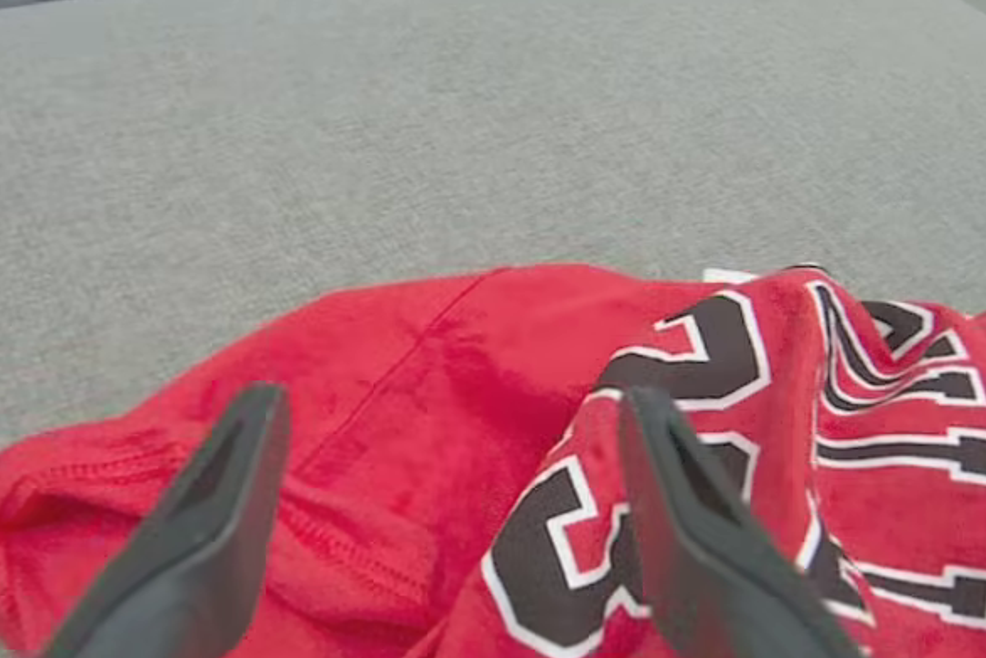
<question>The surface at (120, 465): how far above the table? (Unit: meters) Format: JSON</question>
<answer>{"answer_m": 0.022}</answer>
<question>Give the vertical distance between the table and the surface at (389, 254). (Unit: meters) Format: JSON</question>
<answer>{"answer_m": 0.000}</answer>
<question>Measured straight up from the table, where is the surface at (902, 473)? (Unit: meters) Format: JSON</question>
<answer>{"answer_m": 0.059}</answer>
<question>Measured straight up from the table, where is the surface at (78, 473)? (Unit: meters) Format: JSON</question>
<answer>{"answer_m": 0.022}</answer>
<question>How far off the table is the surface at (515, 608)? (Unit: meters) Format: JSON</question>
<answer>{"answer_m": 0.035}</answer>
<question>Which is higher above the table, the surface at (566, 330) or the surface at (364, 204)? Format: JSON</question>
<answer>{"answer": "surface at (566, 330)"}</answer>
